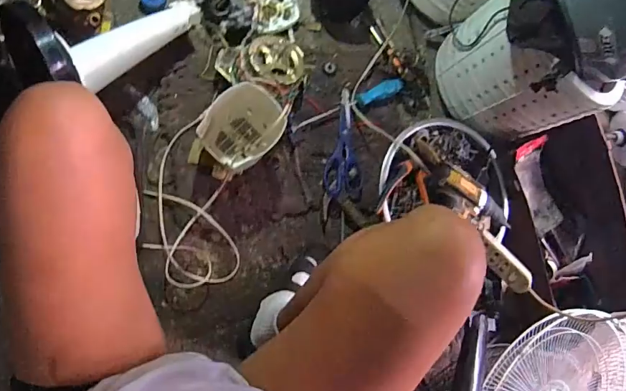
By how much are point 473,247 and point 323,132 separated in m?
0.499

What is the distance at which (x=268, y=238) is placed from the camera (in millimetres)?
801

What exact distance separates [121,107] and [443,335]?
0.677 m

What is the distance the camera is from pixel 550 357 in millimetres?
798

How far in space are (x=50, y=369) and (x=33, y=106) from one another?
0.783ft

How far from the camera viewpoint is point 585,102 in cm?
65.1

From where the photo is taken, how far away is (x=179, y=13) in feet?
2.365

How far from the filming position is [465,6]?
0.883m

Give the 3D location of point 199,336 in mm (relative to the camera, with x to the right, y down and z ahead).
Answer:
(-196, 251, 738)

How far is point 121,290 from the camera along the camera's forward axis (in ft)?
1.220

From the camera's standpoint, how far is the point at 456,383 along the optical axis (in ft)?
2.337

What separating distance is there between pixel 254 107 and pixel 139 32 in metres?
0.248

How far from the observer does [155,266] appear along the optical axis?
0.722 m

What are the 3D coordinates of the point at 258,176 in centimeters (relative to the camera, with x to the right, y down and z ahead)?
(-9.9, -3.4, 80.2)

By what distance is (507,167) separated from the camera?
2.813ft

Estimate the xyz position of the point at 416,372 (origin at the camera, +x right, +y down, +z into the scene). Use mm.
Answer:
(107, 172, 407)
